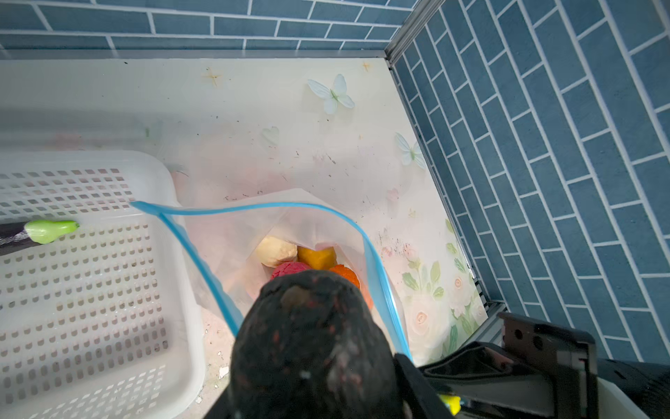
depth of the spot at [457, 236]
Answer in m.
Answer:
0.627 meters
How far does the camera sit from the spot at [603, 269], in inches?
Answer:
18.3 inches
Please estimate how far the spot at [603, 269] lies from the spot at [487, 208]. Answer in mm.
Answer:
229 millimeters
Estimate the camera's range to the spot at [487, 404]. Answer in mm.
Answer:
150 millimeters
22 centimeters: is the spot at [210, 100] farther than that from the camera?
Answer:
Yes
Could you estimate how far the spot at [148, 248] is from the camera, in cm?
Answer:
33.7 centimeters
